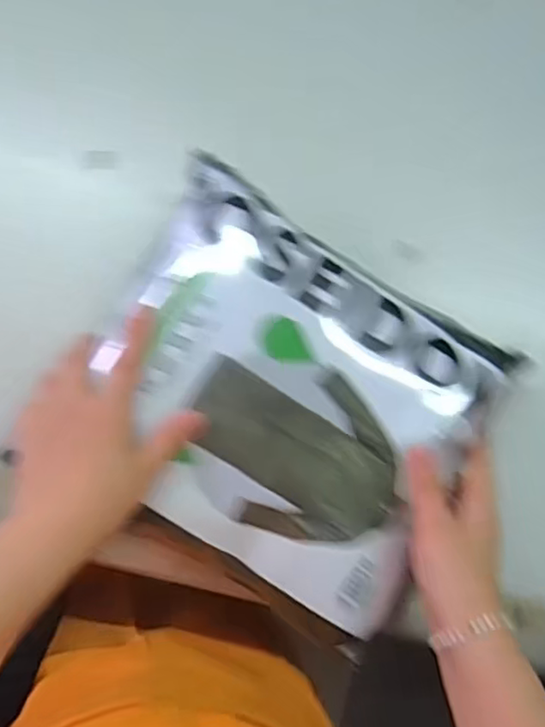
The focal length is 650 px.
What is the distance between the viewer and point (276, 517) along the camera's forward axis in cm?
41.3

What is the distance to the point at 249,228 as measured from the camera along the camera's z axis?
433mm

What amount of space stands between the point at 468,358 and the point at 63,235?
460 mm

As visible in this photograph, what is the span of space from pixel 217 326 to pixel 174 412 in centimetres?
6.1

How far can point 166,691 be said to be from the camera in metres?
0.446

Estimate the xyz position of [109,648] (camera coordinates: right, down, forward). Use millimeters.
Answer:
(-134, 235, 526)

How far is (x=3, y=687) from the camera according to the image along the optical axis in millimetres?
464

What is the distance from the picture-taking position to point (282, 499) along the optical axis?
16.28 inches

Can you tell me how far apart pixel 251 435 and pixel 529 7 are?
1009 millimetres

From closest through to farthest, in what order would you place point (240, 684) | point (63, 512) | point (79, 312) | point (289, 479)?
point (63, 512) → point (289, 479) → point (240, 684) → point (79, 312)

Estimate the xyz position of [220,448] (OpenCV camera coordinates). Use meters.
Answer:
(-0.033, 0.055, 0.415)

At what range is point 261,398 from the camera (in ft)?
1.358

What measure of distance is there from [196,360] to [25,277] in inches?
13.48

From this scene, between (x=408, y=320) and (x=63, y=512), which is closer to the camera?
(x=63, y=512)

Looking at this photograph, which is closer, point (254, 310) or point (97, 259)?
point (254, 310)

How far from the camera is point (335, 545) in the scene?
41.9 cm

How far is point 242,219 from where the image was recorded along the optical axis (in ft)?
1.428

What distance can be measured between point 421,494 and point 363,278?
14.8 cm

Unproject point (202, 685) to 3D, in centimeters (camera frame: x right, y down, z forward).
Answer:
(-5.1, 23.3, 45.9)

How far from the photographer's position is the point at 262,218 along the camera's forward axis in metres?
0.440

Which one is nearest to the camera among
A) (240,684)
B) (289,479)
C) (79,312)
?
(289,479)

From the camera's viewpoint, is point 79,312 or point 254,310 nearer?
point 254,310

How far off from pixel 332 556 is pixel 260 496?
6.3 cm
